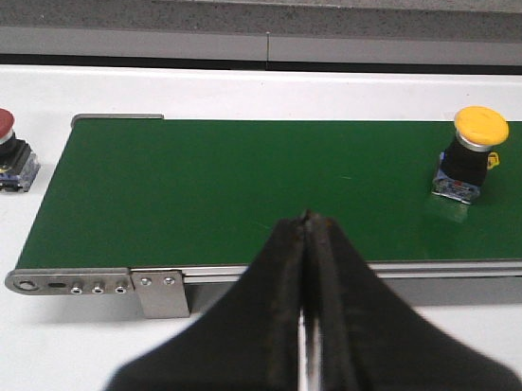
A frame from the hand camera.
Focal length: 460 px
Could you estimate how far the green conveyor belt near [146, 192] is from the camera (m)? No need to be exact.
That's 0.36 m.
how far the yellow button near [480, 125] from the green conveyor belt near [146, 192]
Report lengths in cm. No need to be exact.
26 cm
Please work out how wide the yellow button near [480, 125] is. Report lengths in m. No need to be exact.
Somewhere near 0.04 m.
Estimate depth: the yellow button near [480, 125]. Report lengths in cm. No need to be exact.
The depth is 35 cm.
